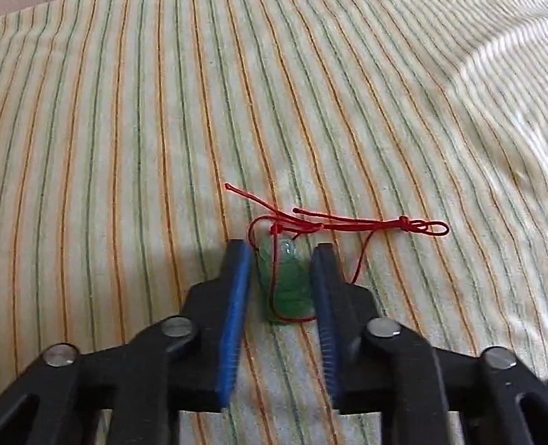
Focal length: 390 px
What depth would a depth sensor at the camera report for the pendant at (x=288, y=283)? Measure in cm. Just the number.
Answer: 12.4
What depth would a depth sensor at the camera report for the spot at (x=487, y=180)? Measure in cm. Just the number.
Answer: 15.2
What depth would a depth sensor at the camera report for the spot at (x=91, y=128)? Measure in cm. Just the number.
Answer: 13.9
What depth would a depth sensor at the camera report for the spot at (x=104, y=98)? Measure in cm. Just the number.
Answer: 14.6
